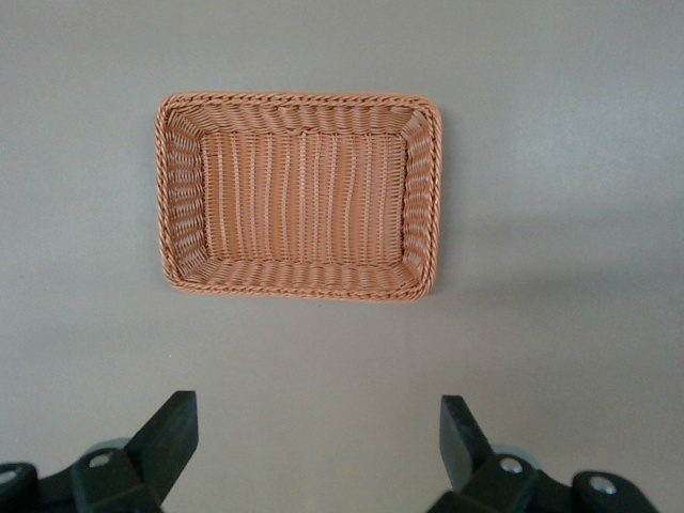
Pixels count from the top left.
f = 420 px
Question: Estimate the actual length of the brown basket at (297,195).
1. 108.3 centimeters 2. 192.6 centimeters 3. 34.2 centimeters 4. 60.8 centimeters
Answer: 3

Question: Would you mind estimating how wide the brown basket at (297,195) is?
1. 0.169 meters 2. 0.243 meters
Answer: 2

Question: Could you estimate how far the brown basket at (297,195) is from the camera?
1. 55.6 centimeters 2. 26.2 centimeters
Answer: 1

